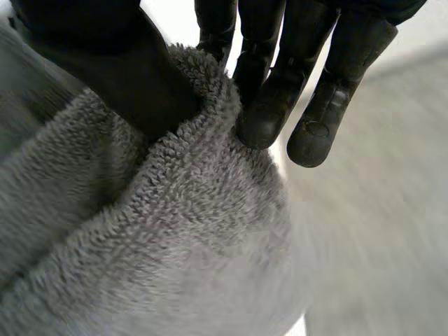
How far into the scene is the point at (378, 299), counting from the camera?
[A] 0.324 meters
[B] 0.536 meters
B
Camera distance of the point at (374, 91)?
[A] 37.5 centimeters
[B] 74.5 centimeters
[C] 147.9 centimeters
B
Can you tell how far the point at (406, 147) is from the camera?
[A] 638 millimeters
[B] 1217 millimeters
A
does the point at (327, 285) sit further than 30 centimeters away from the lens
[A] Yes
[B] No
A
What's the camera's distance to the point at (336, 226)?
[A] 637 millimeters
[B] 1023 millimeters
A
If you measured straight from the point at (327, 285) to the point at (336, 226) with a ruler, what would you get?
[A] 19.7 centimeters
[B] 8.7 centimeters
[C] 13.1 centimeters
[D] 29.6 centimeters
C
